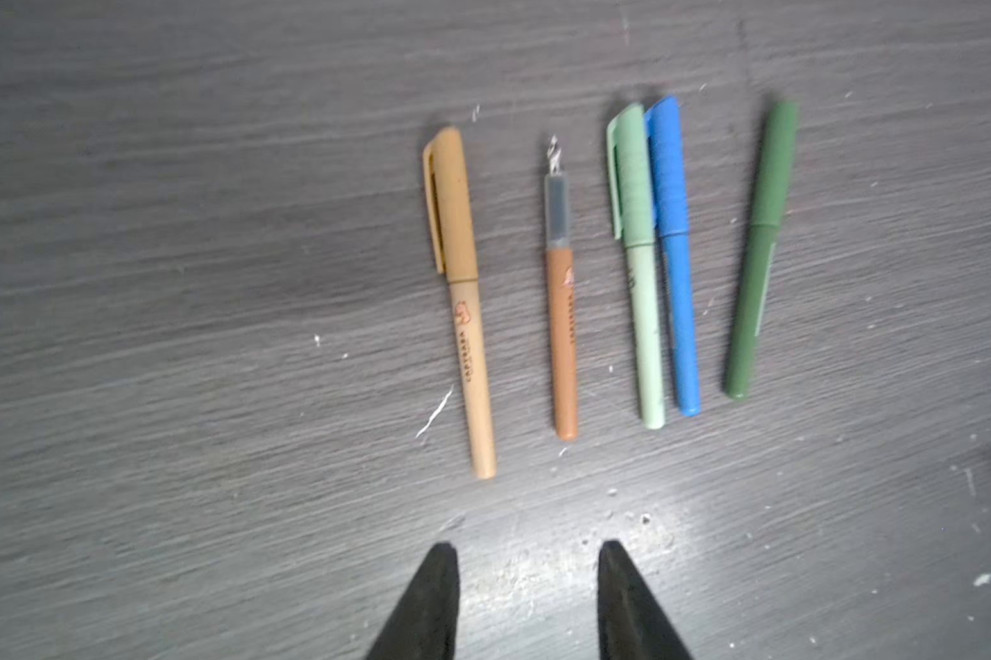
**Should the camera pan right to bring the dark green pen at x=783, y=118 to the centre of the shot?**
yes

**If a spotlight sweeping sideways lit the tan pen at x=445, y=171 first and then the pale green pen at x=624, y=131, which way was it moving, right or left?**
right

**Suppose a hand presses on the camera-view right side of the blue pen at x=663, y=123 and shoves it sideways; will the blue pen at x=663, y=123 go toward the gripper or away from the gripper?**
toward the gripper

**If I nudge the blue pen at x=663, y=123 horizontally to increase its separation from the gripper, does it move left or right?**
right

**To retreat from the dark green pen at x=783, y=118, should a gripper at the image's centre head right or left in the picture?**
left

